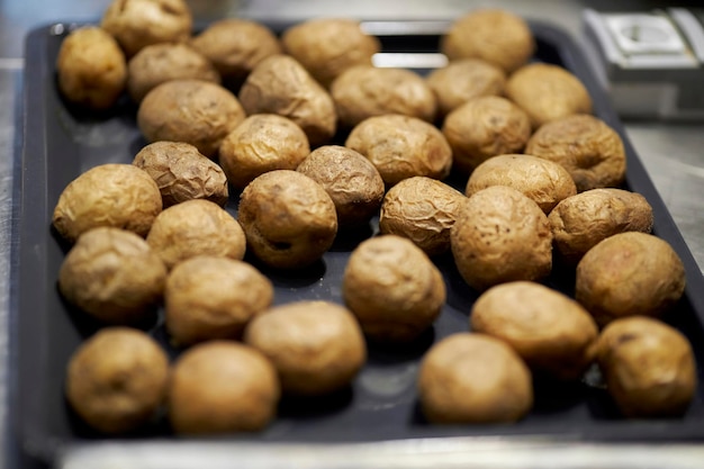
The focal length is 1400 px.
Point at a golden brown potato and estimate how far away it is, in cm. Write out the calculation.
Pixel: (539, 327)
Opposite edges: (479, 297), (593, 355)
Size in pixels = √((593 − 479)² + (355 − 297)²) = 128 px
True size ≈ 7.0 cm
Distance = focal length × true size / size in pixels = 1400 × 7.0 / 128 = 76.6 cm
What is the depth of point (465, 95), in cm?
101.2
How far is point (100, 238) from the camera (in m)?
0.783
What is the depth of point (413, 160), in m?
0.923
